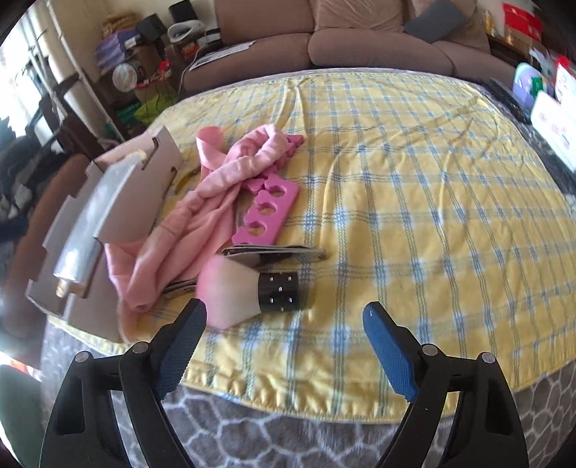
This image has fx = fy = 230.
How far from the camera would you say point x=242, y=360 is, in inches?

5.1 in from the camera.

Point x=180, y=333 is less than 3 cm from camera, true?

No.

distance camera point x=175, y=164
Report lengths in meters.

The depth is 0.266 m.

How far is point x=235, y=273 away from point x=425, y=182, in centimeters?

My estimate is 18.6 cm.

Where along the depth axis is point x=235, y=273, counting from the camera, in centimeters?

Point x=235, y=273 sits about 13.8 cm away.

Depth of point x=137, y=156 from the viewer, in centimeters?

26.4 cm or so.

